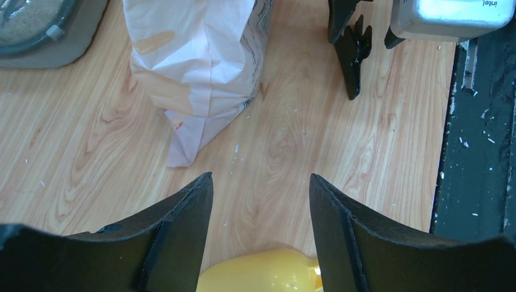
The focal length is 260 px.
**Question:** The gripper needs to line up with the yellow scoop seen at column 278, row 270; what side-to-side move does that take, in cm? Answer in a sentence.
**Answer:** The TCP must translate sideways to align with the yellow scoop seen at column 278, row 270, by 1.5 cm right.

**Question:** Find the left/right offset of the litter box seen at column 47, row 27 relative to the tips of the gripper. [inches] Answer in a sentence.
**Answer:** The sideways correction needed to align the end effector with the litter box seen at column 47, row 27 is 8.4 in left.

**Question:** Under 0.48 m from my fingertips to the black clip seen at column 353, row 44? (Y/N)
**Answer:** Y.

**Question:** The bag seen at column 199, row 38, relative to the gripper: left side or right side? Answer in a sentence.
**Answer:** The bag seen at column 199, row 38 is positioned to the gripper's left.

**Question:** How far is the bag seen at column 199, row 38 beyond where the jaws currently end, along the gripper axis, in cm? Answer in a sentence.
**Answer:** Along the gripper's pointing direction, the bag seen at column 199, row 38 lies ahead of the fingertips by 8.2 cm.

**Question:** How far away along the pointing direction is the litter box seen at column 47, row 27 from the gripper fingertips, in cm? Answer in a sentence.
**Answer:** Moving straight along its axis, the tool tip reaches the level of the litter box seen at column 47, row 27 after 17.6 cm.

